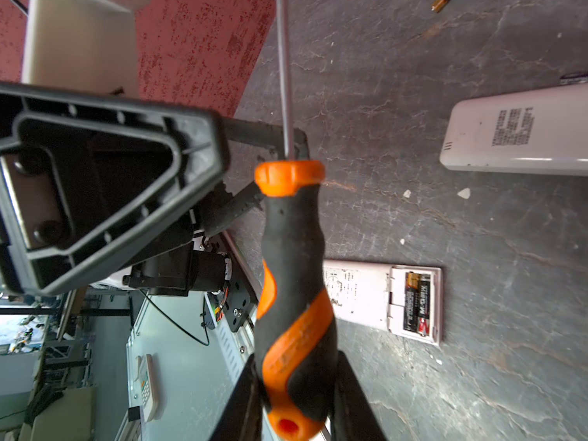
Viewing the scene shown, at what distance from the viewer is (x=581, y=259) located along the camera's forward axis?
0.542 ft

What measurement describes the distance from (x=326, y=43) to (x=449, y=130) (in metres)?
0.264

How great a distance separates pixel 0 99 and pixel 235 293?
1.234 feet

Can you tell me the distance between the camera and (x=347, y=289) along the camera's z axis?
0.264 meters

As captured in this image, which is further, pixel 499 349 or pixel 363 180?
pixel 363 180

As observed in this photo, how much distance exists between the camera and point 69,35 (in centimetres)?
10.6

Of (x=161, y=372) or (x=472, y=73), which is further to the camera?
(x=161, y=372)

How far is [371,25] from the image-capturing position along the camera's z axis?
336mm

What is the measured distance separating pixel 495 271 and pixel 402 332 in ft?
0.270

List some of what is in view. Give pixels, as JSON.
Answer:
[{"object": "screwdriver", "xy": [294, 275]}]

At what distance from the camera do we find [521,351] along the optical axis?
0.177 meters

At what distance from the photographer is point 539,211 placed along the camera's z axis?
0.184 meters

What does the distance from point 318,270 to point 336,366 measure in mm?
28

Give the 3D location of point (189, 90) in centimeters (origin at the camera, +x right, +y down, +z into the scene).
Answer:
(-23.5, -27.2, 58.4)

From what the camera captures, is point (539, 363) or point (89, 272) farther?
point (539, 363)

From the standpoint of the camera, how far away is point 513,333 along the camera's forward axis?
18.1 centimetres

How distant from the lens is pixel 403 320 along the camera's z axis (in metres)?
0.222

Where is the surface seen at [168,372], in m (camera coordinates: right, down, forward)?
(-0.275, 0.312, 0.574)
